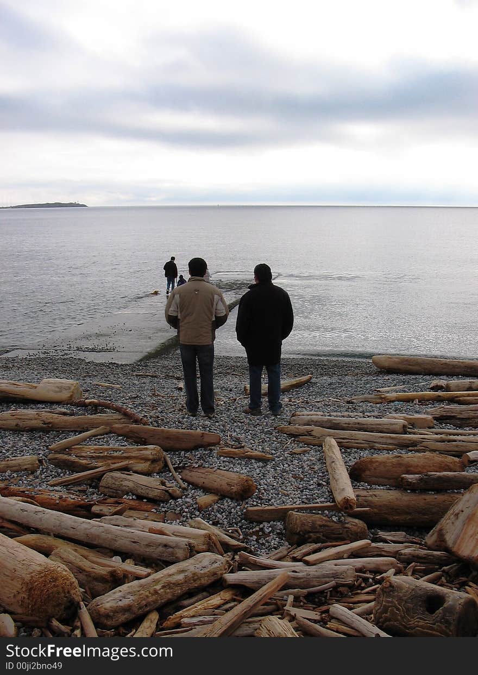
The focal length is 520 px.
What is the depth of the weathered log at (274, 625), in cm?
399.8
